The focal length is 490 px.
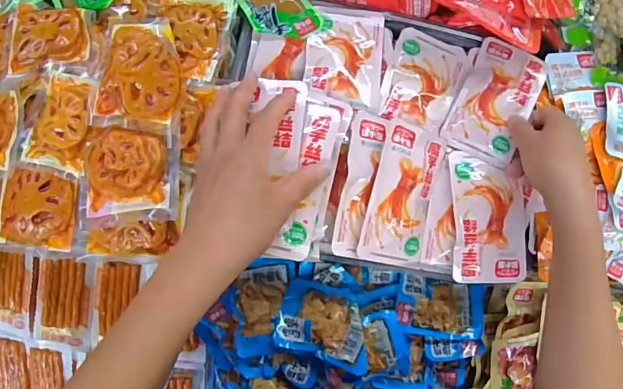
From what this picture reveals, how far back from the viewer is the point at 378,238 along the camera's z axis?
42.5 centimetres

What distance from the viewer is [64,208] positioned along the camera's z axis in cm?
39.9

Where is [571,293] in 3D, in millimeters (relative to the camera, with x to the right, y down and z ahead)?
(198, 74, 327)

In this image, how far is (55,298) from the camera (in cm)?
48.1

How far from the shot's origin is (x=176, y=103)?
42.1 cm

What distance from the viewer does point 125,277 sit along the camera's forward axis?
501 millimetres

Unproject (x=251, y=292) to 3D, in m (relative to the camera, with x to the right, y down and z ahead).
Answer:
(-0.061, 0.097, 0.478)

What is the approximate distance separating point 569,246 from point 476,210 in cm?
11.1

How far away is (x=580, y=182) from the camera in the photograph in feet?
1.124

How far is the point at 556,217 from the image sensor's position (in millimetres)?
348

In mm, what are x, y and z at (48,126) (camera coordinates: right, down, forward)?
(-242, -66, 393)

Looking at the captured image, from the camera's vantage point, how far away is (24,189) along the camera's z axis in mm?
395

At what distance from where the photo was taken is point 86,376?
0.291 m

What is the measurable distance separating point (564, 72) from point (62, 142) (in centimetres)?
49.7
